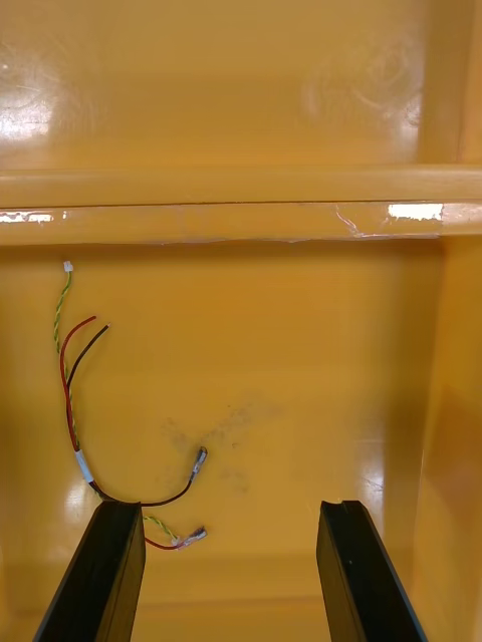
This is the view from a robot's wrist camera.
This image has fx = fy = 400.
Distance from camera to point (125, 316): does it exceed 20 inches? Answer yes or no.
No.
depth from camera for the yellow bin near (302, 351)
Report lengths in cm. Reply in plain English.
Along the camera's viewing axis, the yellow bin near (302, 351) is 25.3 centimeters out.
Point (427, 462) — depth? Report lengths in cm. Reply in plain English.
Looking through the camera, point (427, 462) is about 27.1 centimeters away.
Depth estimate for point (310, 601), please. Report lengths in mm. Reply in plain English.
The distance from the camera to point (310, 601) is 296 millimeters.
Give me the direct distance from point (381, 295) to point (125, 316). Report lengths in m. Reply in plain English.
The real-world distance between point (381, 295) and point (125, 316) is approximately 0.159 meters.
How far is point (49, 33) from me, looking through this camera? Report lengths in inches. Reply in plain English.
The distance between the lens and point (49, 33) is 8.2 inches.
